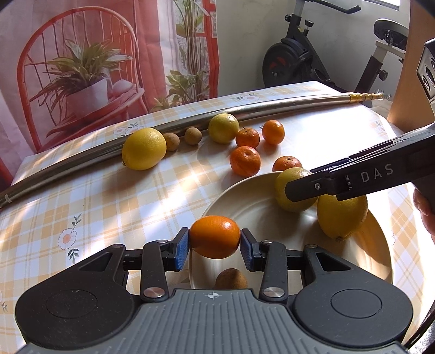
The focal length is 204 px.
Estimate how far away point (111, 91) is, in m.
0.53
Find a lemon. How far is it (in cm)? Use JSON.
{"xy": [341, 215], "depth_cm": 15.3}
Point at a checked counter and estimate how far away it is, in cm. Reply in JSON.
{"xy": [108, 196], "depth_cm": 24.1}
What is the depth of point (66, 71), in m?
0.37
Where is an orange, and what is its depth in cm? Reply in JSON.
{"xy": [215, 236], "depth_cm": 13.2}
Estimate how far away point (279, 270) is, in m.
0.07
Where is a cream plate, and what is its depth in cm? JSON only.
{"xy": [260, 218], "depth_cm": 20.3}
